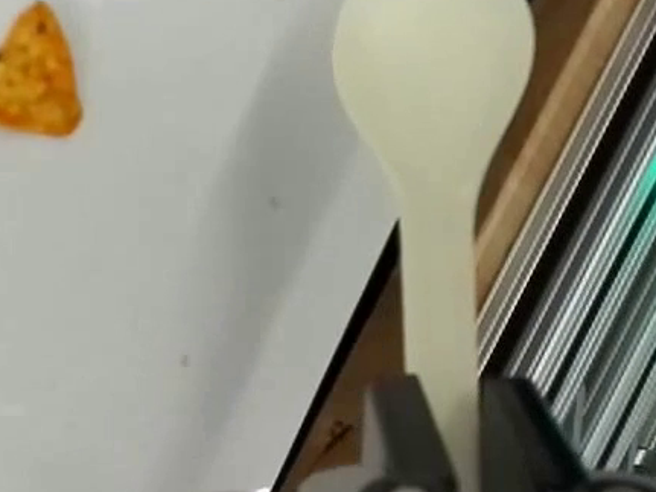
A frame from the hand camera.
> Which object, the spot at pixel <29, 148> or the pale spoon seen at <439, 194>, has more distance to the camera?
spot at pixel <29, 148>
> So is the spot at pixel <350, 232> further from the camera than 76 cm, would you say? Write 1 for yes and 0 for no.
0
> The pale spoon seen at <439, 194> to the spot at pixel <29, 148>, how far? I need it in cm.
8.4
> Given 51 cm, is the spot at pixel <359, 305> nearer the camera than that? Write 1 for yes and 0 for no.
1
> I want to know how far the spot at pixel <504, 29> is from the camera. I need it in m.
0.205
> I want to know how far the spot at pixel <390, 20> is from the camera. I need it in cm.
20.6
